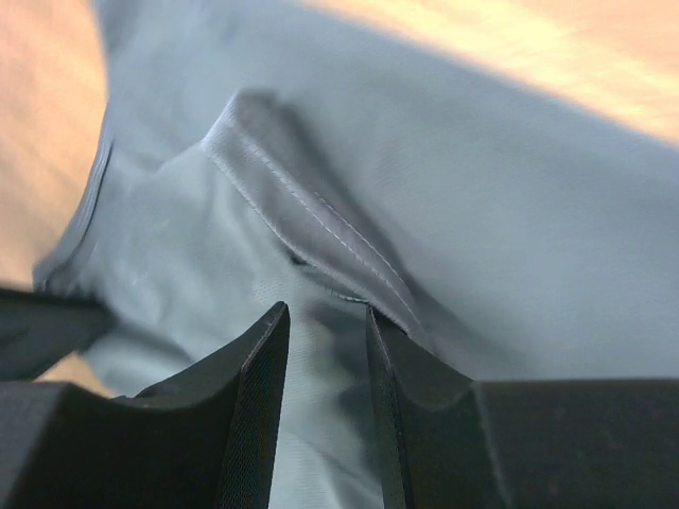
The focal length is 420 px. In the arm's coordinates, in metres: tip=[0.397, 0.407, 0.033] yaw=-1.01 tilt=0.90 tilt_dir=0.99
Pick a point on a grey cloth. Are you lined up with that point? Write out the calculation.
Grey cloth: pixel (293, 156)
Where the gripper would land, going straight down: (329, 310)
Error right in the picture ≈ -0.014 m
Error up in the picture ≈ 0.056 m
Picture right, in the arm's axes = (cos(yaw), sin(yaw)) = (cos(-1.01), sin(-1.01)) = (0.532, -0.847)
Picture up, in the arm's axes = (-sin(yaw), cos(yaw)) = (0.847, 0.532)
Move = error right * picture right + error up * picture up = -0.014 * (0.532, -0.847) + 0.056 * (0.847, 0.532) = (0.040, 0.042) m
New position = tip + move = (0.397, 0.407) + (0.040, 0.042) = (0.437, 0.449) m
Length of the move = sqrt(0.040^2 + 0.042^2) = 0.058 m
Lined up (within 0.02 m)? 0.058 >= 0.02, so no
